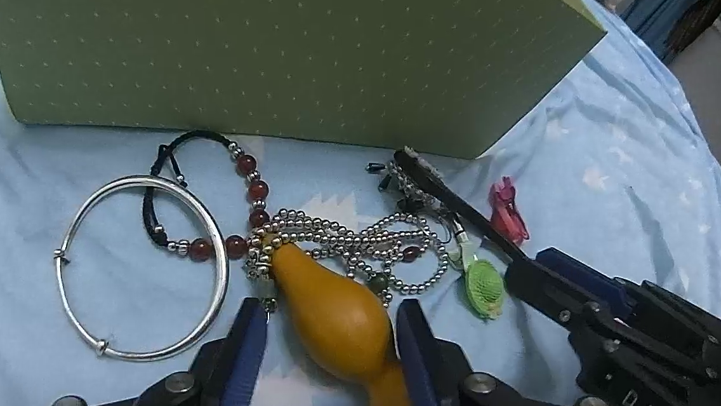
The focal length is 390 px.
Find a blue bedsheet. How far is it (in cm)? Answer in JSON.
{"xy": [606, 188], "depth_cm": 26.5}
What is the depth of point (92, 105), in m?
0.13
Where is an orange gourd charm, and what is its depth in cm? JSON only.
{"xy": [338, 317], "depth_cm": 11.4}
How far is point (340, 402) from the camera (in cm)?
12.1
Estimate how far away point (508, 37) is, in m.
0.14
